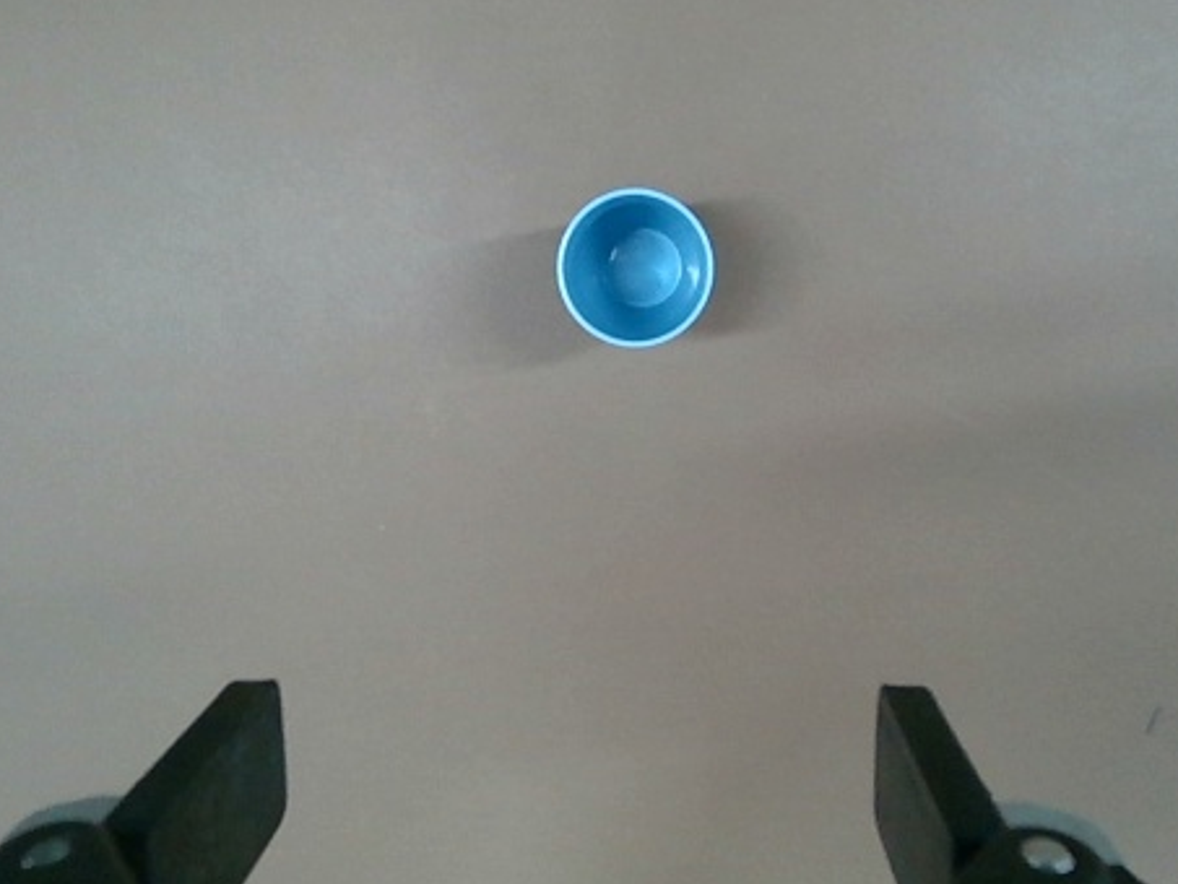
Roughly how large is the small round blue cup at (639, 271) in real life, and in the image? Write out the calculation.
Real span ≈ 8.7 cm
Edges: (580, 212), (692, 324)
Apparent span = √((692 − 580)² + (324 − 212)²) = 158 px
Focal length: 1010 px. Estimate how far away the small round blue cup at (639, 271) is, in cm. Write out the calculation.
Depth = focal length × real span / apparent span = 1010 × 8.7 / 158 = 55.6 cm
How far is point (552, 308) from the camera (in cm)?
61.1
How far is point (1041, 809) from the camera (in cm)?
62.6
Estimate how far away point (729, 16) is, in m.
0.594
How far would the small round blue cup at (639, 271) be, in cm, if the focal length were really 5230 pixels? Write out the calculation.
Depth = focal length × real span / apparent span = 5230 × 8.7 / 158 = 288.0 cm
